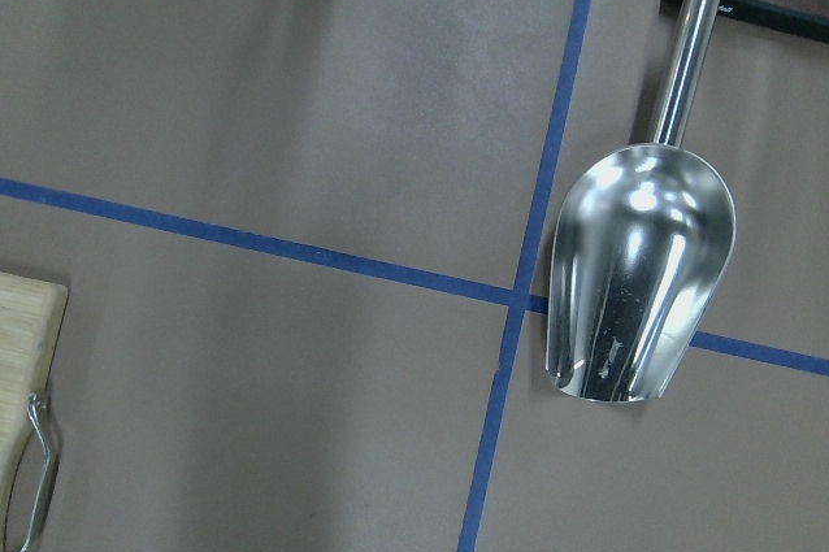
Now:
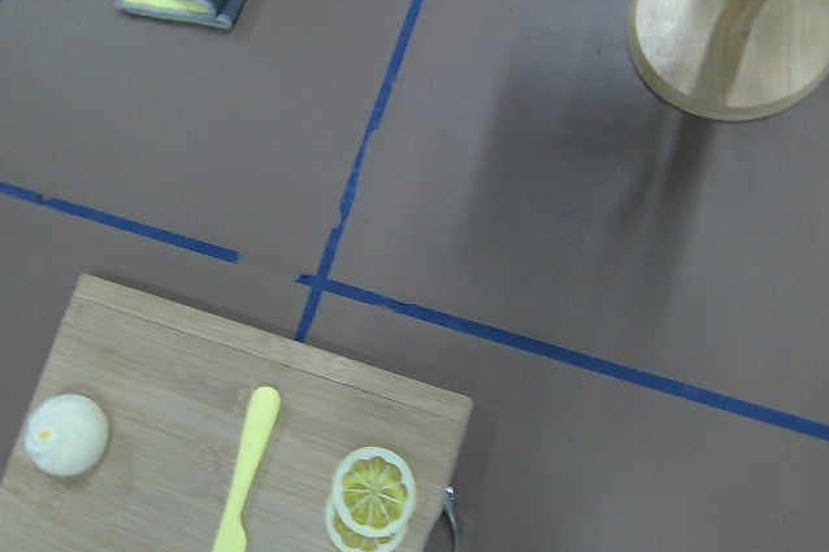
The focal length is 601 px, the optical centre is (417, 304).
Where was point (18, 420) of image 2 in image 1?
out of view
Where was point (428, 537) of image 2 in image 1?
[9, 454]
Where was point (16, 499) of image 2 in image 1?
out of view
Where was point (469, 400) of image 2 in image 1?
[52, 287]
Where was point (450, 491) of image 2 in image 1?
[33, 398]
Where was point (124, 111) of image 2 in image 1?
out of view
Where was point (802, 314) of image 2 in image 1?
[438, 160]
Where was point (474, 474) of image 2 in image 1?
[75, 375]
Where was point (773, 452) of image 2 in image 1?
[409, 314]
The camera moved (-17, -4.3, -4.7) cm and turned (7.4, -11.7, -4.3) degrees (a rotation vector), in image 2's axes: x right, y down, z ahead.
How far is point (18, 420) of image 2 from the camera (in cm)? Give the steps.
Match in image 1: out of view, so can't triangulate
Depth ≈ 48.5 cm
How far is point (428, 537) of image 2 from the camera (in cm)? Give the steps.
Match in image 1: (9, 454)
Lens distortion: small
Corrected for the turn = (9, 454) rotated by (-7.4, 11.7, 4.3) degrees = (146, 493)
Shift in x = 146 − 428 = -282 px
Pixels from centre = 146 − 417 = -271 px
Depth = (focal length × move right − pixels from centre × move ahead) ÷ shift = (601 × (-17) − (-271) × (-4.7)) ÷ (-282) = (-10217 − 1273.7) ÷ (-282) = -11490.7 ÷ (-282) = 40.7 cm
